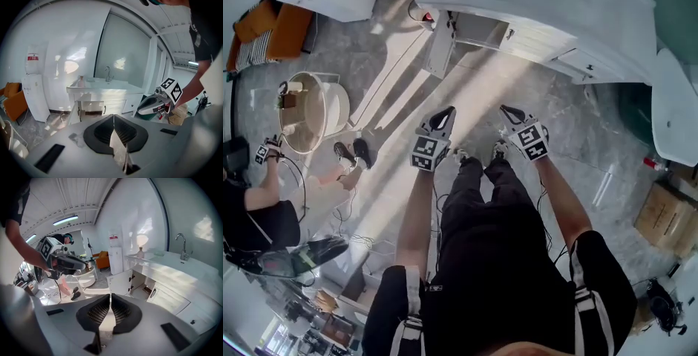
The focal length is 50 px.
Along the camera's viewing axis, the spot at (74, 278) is 1.76 meters out.
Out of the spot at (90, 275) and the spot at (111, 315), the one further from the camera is the spot at (90, 275).
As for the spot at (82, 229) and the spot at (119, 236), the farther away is the spot at (82, 229).
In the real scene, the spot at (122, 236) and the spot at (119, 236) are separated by 0.10 meters, point to point.
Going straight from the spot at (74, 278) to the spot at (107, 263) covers 1.40 meters.
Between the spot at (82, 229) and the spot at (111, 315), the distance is 4.75 meters.
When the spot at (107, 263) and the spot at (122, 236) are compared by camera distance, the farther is the spot at (107, 263).
